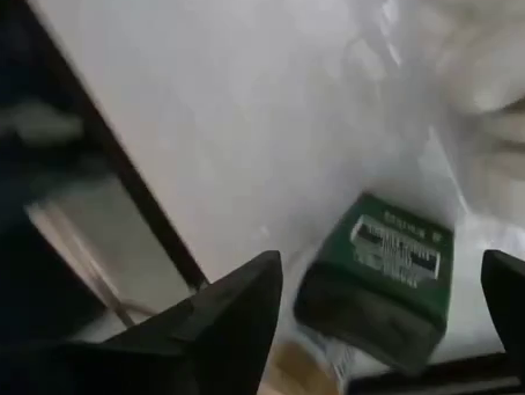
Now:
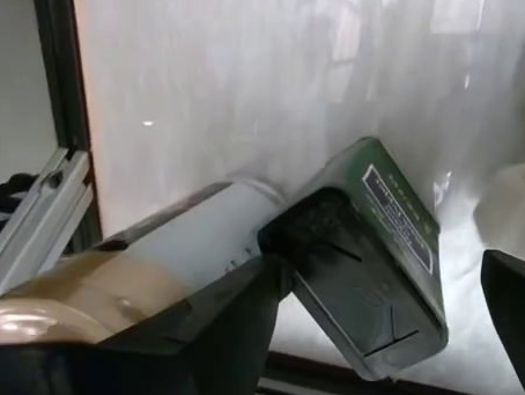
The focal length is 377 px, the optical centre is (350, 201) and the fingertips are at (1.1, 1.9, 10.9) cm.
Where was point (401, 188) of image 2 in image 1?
[401, 217]
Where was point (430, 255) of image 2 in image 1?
[438, 259]
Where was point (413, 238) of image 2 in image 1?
[415, 255]
